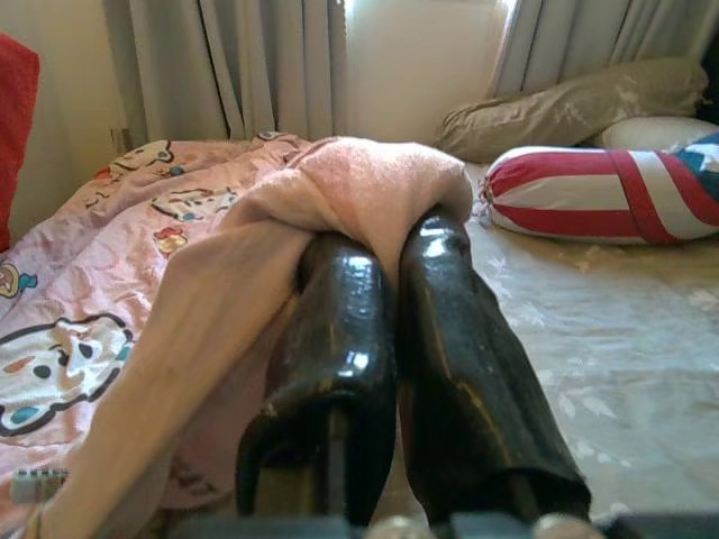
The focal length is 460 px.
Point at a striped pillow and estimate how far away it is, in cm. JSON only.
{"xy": [608, 192], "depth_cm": 86.3}
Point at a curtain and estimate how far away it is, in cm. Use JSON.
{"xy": [225, 69], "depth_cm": 144.9}
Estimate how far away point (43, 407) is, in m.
0.498
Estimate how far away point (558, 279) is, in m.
0.845
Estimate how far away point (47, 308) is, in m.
0.672
